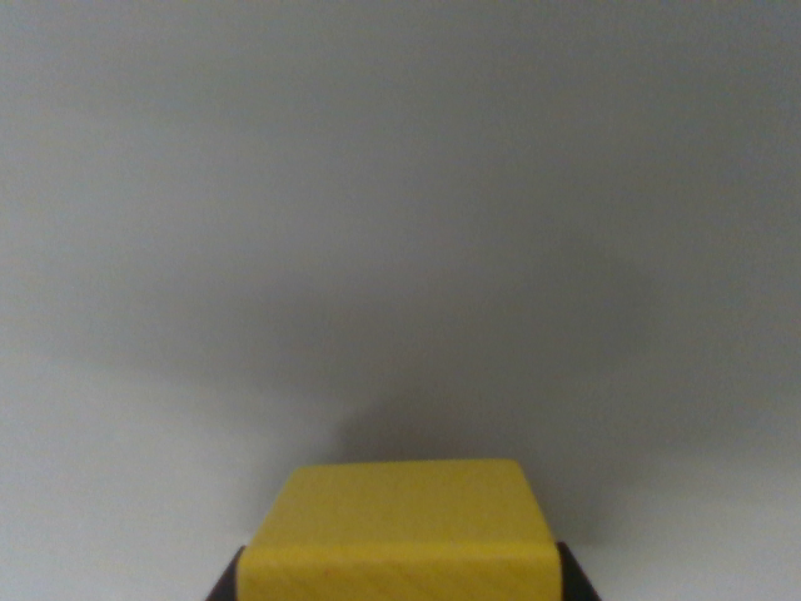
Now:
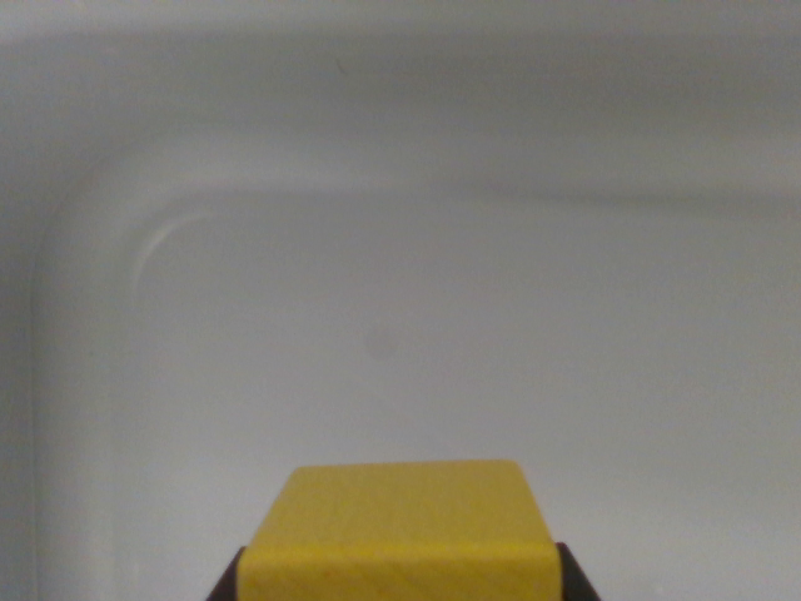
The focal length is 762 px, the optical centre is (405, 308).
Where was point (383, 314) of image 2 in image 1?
[305, 251]
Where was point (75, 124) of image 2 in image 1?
out of view
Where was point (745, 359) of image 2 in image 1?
out of view
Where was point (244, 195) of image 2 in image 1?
out of view
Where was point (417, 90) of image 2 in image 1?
out of view
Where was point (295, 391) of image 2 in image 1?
[113, 420]
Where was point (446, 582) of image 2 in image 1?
moved
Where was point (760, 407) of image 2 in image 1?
out of view
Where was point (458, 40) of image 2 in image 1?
out of view
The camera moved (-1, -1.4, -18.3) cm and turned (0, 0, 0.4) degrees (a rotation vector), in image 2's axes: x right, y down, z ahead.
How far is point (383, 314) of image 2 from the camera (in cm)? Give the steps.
Match in image 1: (305, 251)
Lens distortion: small
Without the rotation = (305, 251) rotated by (0, 0, -0.4) degrees = (305, 252)
Disparity in x = 305 - 383 = -78 px
Pixels from centre = 305 - 405 = -100 px
Depth = (focal length · move right - pixels from centre · move ahead) / disparity = (762 · (-1) - (-100) · (-18.3)) / (-78) = (-762 - 1830) / (-78) = -2592 / (-78) = 33.2 cm
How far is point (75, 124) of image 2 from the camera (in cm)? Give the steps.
Match in image 1: out of view, so can't triangulate
Depth by eye ≈ 28.2 cm
